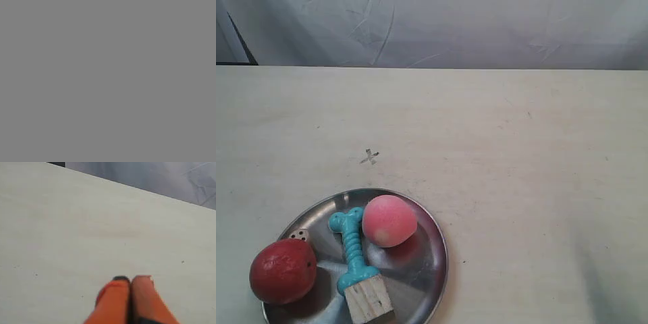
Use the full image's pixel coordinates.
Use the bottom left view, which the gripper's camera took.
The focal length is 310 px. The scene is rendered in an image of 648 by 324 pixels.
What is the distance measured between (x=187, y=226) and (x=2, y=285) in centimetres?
35.4

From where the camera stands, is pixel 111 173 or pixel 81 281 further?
pixel 111 173

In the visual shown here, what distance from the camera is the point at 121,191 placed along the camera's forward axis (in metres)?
0.661

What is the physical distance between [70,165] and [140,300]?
0.820 metres

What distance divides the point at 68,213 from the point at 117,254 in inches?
5.07

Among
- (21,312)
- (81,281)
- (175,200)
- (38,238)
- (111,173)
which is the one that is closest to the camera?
(21,312)

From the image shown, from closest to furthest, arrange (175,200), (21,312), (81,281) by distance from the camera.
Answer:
(21,312), (81,281), (175,200)

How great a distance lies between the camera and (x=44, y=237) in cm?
47.2

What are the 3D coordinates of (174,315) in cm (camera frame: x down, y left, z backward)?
(8.9, -8.2, -39.3)

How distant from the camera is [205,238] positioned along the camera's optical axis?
0.566 m

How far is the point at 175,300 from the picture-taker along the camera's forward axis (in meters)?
0.415

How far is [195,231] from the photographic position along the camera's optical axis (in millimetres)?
581

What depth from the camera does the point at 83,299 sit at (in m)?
0.385

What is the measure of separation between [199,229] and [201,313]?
0.742ft

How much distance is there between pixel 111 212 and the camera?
0.575m

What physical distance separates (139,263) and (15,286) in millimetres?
175

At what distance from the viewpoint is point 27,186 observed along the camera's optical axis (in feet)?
1.947

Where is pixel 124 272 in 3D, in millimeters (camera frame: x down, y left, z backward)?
(41, -24, -441)

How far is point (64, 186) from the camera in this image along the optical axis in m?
0.627

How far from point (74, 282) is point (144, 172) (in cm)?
46.7

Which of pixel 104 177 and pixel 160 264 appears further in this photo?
pixel 104 177

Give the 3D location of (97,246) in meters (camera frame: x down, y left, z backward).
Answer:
(0.005, 0.016, -0.480)

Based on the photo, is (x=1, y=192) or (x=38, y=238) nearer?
(x=38, y=238)
